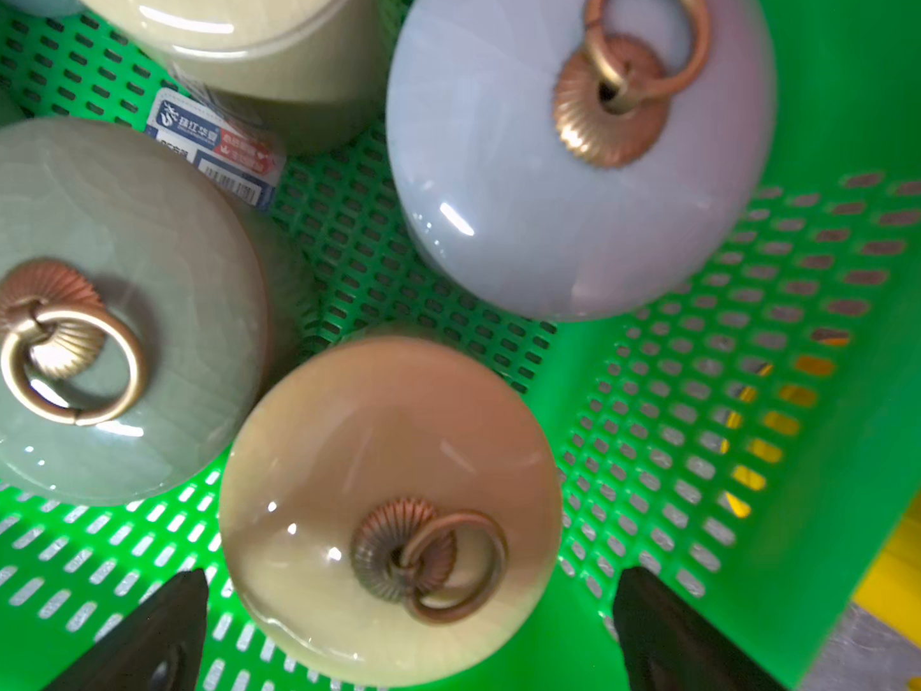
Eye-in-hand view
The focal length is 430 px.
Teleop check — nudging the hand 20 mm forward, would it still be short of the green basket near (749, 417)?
Yep
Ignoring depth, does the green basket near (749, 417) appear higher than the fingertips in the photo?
Yep
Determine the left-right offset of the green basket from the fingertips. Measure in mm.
right by 89
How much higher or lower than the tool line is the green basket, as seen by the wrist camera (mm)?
up by 24
